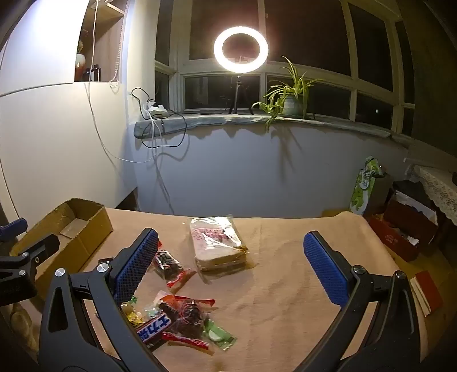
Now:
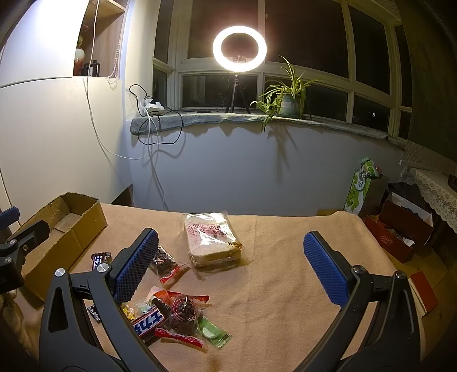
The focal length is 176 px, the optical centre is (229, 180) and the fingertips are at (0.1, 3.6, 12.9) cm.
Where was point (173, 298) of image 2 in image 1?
[180, 302]
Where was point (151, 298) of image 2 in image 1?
[158, 302]
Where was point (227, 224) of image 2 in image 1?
[232, 227]
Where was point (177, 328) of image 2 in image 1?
[183, 331]
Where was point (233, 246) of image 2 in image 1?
[239, 250]
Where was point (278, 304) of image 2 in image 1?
[283, 306]
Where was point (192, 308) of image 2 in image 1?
[199, 312]
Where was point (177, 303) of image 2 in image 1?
[184, 307]
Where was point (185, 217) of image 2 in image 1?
[190, 221]
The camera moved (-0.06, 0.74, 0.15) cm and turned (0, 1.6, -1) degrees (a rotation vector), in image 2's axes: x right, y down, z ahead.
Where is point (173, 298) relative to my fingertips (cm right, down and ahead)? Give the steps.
In image 1: (180, 302)
Lens distortion: too large to triangulate
Estimated depth ≈ 18.4 cm
Right of the camera ≈ -7.3 cm
Down from the camera ≈ 15.3 cm
From the fingertips = (right, down, depth) - fingertips = (-7.3, 15.3, 18.4) - (0.1, 3.6, 12.9) = (-7.4, 11.7, 5.5) cm
Is that point where the fingertips would close? no
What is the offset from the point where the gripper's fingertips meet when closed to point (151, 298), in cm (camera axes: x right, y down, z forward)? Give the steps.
In image 1: (158, 302)
Lens distortion: too large to triangulate
Estimated depth ≈ 17.6 cm
Right of the camera ≈ -10.2 cm
Down from the camera ≈ 15.4 cm
From the fingertips = (right, down, depth) - fingertips = (-10.2, 15.4, 17.6) - (0.1, 3.6, 12.9) = (-10.3, 11.8, 4.7) cm
Is that point where the fingertips would close? no
